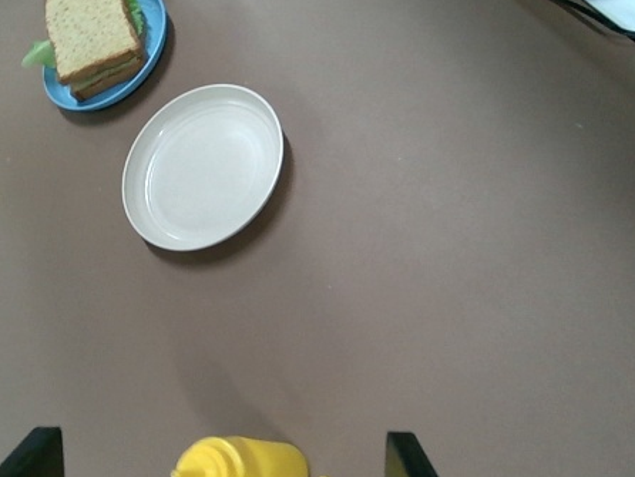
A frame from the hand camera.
1. please estimate depth for the surface at column 378, row 173
Give it in millimeters.
548mm
2. The surface at column 144, row 47 or the surface at column 615, row 313: which one is nearer the camera?
the surface at column 615, row 313
3. Could you tell me how far apart the surface at column 378, row 173 and the surface at column 144, row 47 really are in millimeters?
365mm
